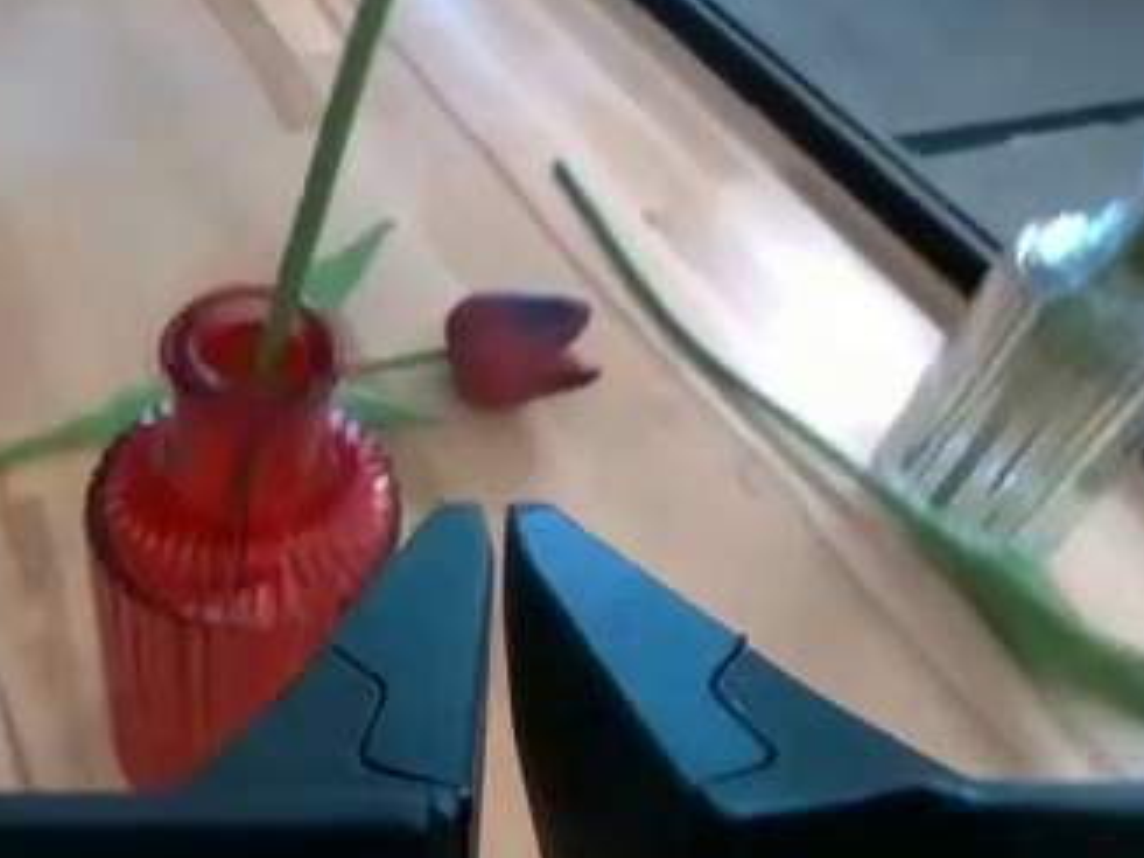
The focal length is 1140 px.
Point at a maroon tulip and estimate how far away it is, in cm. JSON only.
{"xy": [512, 327], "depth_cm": 33.6}
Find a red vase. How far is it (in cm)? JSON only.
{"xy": [243, 516], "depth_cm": 19.2}
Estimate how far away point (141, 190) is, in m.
0.409
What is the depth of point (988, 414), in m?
0.317
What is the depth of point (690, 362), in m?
0.382
